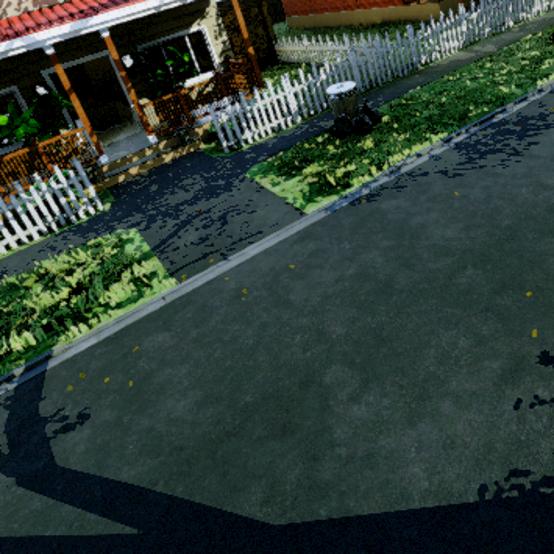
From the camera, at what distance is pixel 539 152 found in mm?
7333

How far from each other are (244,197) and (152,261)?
2.04 m

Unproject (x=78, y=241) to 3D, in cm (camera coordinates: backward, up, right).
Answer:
(-980, 75, -362)

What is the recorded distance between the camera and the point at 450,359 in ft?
15.5

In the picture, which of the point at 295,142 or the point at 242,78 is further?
the point at 242,78

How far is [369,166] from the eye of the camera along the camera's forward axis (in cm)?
883

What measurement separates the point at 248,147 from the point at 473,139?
5.20 m

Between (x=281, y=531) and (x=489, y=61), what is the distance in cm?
1178

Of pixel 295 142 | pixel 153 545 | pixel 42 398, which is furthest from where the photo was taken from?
pixel 295 142

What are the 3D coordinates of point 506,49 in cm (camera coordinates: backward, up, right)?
(-1188, 602, 608)

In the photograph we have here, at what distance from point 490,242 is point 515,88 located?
5.94 meters

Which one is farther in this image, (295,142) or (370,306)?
(295,142)

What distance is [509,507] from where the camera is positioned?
356cm

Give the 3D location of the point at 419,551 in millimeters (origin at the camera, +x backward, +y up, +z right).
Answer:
(-3583, -1813, 982)

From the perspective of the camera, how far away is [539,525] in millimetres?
3414

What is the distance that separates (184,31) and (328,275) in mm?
10094

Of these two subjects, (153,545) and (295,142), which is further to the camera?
(295,142)

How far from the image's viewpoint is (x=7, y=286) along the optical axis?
8947mm

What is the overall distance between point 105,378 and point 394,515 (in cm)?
380

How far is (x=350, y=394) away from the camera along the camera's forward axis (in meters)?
4.83

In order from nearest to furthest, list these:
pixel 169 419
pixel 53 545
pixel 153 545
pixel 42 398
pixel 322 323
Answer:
pixel 153 545, pixel 53 545, pixel 169 419, pixel 322 323, pixel 42 398

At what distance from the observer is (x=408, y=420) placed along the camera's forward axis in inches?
173

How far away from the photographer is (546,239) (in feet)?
18.4
